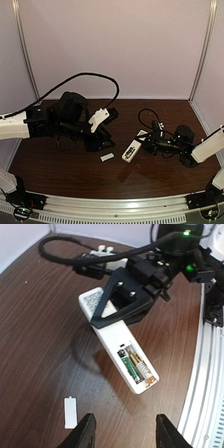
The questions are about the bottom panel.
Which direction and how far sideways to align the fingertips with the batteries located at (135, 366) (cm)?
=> Right by 1cm
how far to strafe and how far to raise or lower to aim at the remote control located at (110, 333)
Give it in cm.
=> Left by 2cm, up by 1cm
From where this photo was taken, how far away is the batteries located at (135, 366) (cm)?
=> 19cm
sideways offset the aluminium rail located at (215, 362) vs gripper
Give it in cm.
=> Right by 23cm
